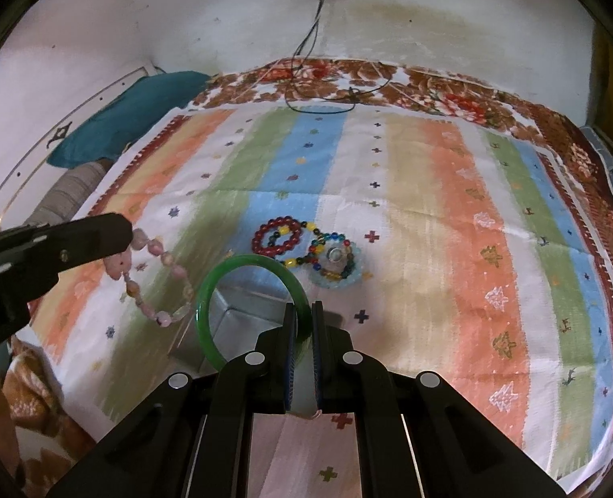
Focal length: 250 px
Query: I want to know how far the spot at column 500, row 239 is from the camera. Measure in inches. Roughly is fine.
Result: 12 in
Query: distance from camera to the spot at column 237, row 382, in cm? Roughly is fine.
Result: 7 cm
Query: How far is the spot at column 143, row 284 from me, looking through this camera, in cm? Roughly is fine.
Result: 31 cm
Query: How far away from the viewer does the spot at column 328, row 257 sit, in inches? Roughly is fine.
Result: 12 in
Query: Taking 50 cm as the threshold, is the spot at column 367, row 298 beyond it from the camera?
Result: no
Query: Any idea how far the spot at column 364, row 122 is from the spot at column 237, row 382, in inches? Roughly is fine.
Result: 24 in
